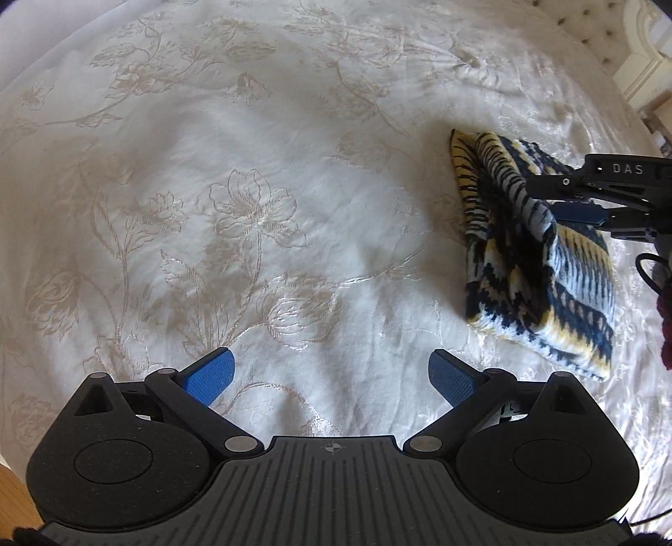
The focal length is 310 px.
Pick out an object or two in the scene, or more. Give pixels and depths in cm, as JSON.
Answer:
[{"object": "cream embroidered bedspread", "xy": [260, 202], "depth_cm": 22.5}]

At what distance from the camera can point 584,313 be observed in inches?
8.39

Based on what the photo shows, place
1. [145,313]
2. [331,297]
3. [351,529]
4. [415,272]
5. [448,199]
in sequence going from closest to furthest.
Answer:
[351,529] → [145,313] → [331,297] → [415,272] → [448,199]

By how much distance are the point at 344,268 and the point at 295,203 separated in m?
0.063

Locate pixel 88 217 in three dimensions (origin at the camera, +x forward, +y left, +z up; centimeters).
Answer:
(15.9, 16.2, 4.2)

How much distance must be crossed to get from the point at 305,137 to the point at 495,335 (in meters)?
0.233

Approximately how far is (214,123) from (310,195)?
0.108 meters

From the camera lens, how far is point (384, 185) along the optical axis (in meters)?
0.260

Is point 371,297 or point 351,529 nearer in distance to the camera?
point 351,529

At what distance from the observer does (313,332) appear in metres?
0.197

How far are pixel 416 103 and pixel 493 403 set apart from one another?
0.350 m

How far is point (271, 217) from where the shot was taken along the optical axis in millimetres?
224

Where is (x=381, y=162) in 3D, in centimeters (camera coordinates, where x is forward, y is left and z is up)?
(26.9, -4.6, 10.7)

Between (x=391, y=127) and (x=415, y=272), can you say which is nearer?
(x=415, y=272)

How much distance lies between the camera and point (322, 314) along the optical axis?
205 mm

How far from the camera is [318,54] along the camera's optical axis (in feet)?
1.026

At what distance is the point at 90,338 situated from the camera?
14.6 cm

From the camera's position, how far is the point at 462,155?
29.3 centimetres
